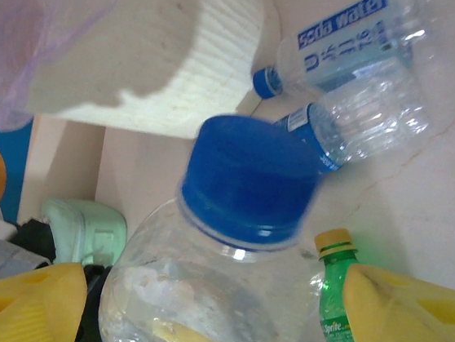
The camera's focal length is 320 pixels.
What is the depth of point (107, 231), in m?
0.543
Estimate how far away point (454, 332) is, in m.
0.059
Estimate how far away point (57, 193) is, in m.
0.698
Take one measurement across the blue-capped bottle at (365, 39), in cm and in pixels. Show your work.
Actual size ≈ 15.8 cm
Edges: (254, 87), (429, 13)
Size in pixels = √((429 - 254)² + (87 - 13)²) = 190 px
